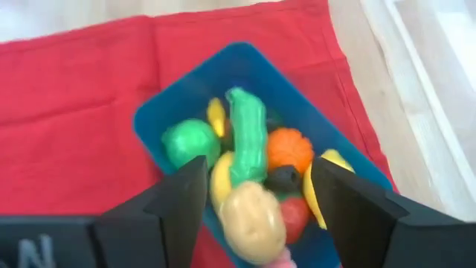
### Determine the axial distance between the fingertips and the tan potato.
1.5 inches

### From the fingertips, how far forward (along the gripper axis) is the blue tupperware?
5.6 inches

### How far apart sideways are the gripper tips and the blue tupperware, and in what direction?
Left: 0.3 inches

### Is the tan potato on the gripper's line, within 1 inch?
No

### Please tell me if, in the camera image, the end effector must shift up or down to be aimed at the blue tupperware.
Up

